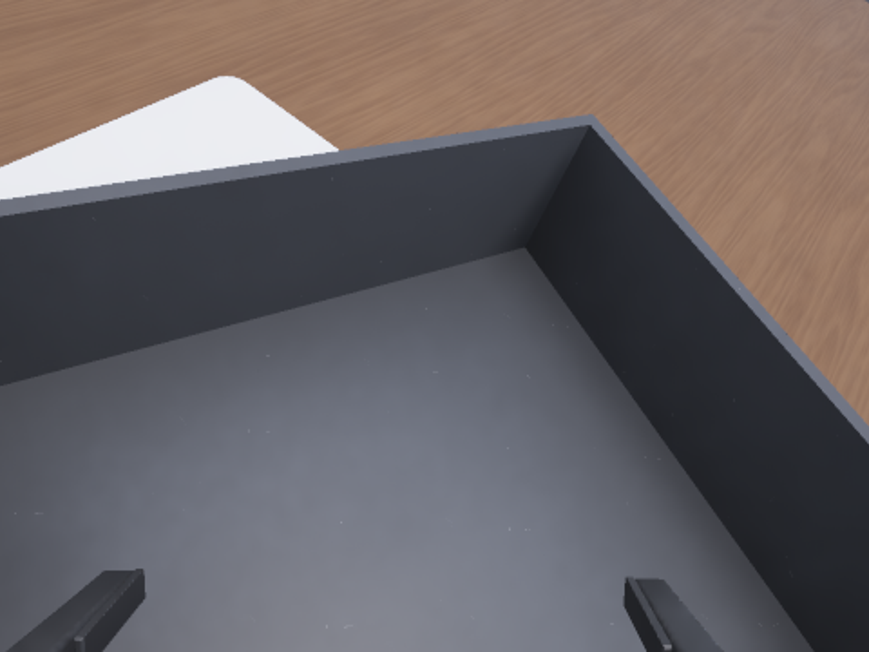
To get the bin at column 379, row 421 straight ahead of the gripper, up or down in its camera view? up
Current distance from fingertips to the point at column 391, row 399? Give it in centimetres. 9.4
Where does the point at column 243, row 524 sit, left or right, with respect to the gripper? left
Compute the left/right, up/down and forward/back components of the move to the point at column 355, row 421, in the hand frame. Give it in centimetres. left by 1.8; up by 1.2; forward by 8.2
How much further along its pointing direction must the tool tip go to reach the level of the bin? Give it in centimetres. 8.5
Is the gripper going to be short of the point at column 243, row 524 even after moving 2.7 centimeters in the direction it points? Yep.
